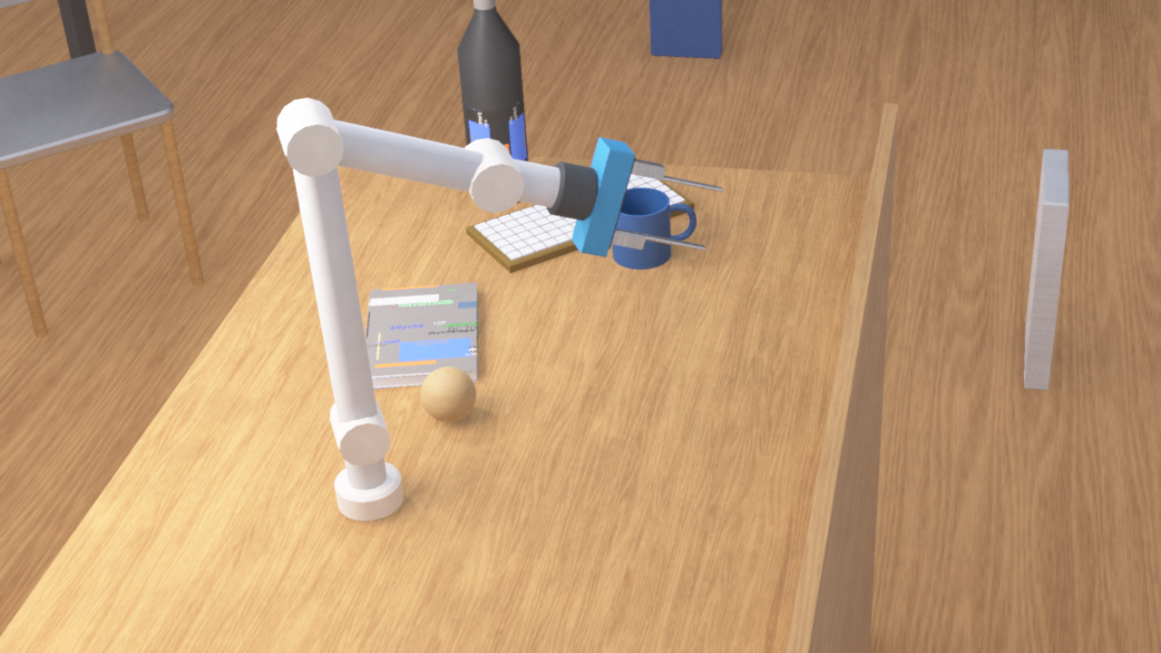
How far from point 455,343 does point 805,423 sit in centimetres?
46.2

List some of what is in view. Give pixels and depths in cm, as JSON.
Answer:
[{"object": "mug", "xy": [648, 219], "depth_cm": 236.9}, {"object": "bottle", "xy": [492, 82], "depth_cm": 246.8}]

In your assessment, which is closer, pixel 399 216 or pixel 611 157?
pixel 611 157

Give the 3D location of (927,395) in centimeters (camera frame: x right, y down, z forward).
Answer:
(72.2, 14.4, 368.3)

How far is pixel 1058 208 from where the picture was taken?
3.44m

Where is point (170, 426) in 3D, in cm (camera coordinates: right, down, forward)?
(-50.1, 12.2, 215.9)

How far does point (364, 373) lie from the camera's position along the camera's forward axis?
74.84 inches

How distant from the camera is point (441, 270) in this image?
2.44 meters

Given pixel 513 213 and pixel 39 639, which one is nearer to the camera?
pixel 39 639

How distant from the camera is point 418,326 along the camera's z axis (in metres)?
2.29

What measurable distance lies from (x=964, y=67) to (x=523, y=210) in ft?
9.11

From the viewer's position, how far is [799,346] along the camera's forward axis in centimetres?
223.4

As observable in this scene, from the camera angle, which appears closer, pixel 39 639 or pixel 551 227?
pixel 39 639

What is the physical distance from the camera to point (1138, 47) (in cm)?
503.8

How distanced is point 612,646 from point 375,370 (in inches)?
22.42

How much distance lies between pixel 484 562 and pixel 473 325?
0.45 meters

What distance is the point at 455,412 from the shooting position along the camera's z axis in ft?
6.90

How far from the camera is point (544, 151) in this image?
184.76 inches
